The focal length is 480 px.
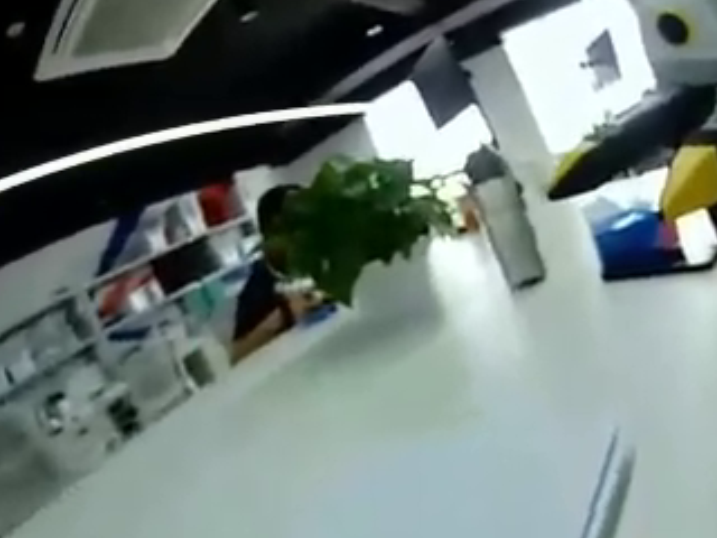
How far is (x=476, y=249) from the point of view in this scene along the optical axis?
4.692 ft

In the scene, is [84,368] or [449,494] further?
[84,368]

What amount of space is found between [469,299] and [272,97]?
5048 mm

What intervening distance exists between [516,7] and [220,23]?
3336 millimetres

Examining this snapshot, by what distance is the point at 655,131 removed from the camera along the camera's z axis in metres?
0.260

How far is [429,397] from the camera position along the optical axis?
1.609 ft

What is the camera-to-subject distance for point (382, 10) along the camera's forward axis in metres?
4.302

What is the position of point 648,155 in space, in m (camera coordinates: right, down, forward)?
(0.186, -0.084, 0.266)

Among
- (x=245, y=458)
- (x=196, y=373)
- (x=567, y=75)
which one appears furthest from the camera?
(x=567, y=75)

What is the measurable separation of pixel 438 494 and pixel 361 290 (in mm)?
546

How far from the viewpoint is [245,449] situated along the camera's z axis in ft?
1.937

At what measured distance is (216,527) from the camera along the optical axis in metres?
0.398

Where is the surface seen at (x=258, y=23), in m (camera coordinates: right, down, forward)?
(-0.887, -2.102, 3.591)

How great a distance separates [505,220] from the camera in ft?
2.415

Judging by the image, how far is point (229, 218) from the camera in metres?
6.242

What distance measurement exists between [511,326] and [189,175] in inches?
238.57

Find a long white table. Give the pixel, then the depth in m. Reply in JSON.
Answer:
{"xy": [180, 485], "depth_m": 0.568}

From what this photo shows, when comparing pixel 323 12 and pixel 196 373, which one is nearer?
pixel 196 373
